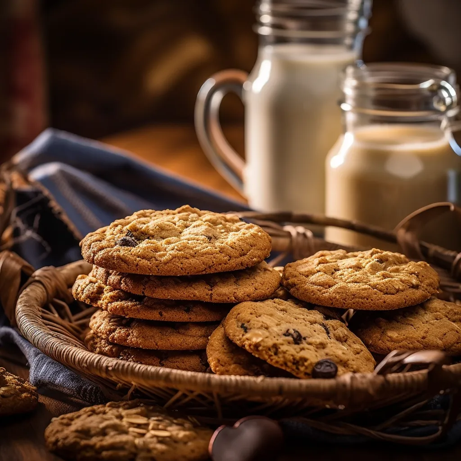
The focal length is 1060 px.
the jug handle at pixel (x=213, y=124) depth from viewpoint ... 69 cm
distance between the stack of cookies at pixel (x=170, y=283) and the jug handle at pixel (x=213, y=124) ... 30 cm
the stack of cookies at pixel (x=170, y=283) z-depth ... 41 cm
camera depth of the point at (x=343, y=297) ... 41 cm
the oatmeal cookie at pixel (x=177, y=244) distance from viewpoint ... 42 cm
